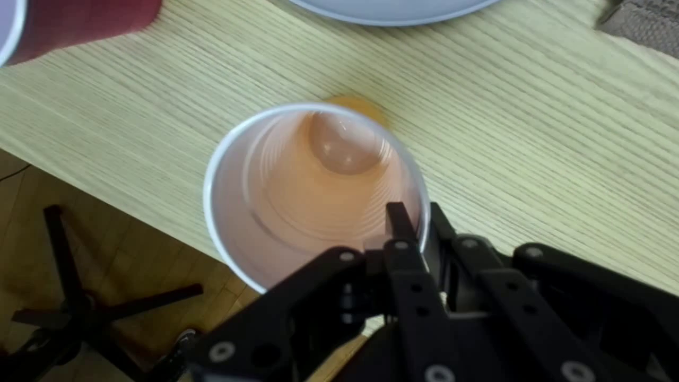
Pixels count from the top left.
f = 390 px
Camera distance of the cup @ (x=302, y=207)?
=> 22 cm
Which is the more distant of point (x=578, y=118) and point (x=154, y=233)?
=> point (x=154, y=233)
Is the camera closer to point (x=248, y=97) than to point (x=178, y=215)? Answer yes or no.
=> yes
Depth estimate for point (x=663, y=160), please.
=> 24 cm
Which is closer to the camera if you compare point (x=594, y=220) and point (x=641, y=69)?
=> point (x=641, y=69)
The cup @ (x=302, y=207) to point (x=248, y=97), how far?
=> 9 cm
